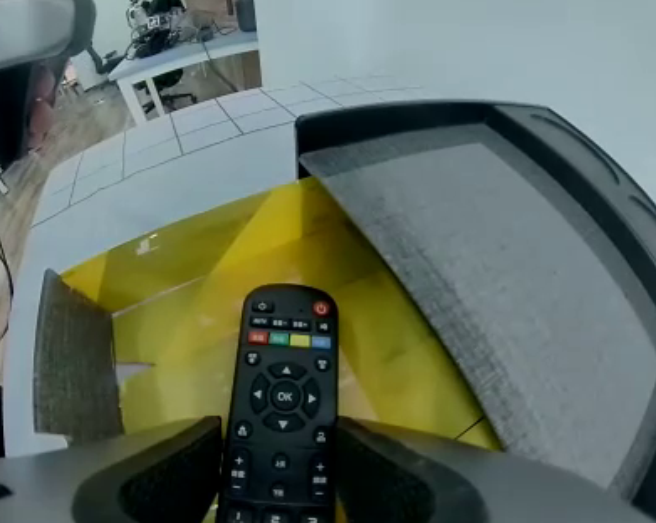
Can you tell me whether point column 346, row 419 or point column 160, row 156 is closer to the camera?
point column 346, row 419
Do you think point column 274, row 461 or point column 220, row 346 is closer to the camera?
point column 274, row 461
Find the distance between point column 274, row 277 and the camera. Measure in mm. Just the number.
147
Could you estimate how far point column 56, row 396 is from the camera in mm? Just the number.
54
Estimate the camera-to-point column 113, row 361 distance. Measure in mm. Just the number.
102
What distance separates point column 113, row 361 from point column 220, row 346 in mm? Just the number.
66
